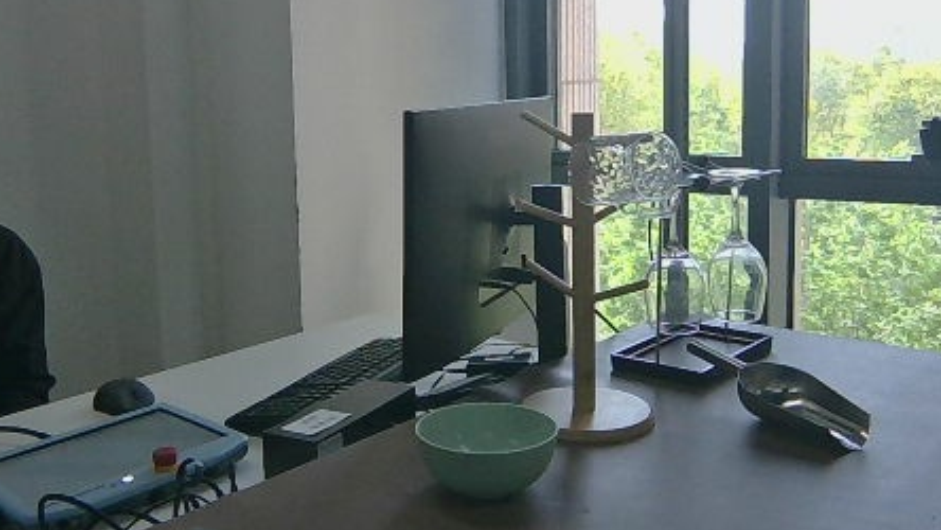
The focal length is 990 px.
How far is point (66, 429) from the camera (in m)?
1.389
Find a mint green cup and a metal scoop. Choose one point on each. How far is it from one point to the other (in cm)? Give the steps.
Mint green cup: pixel (486, 450), depth: about 96.1 cm
Metal scoop: pixel (783, 393), depth: about 108.9 cm
Offset in the image plane: about 33.5 cm
Depth offset = 108.9 - 96.1 = 12.8 cm
Distance = sqrt(offset in the image plane^2 + depth offset^2) = sqrt(33.5^2 + 12.8^2) = 35.9 cm
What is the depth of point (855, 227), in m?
2.812
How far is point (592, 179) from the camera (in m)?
1.063
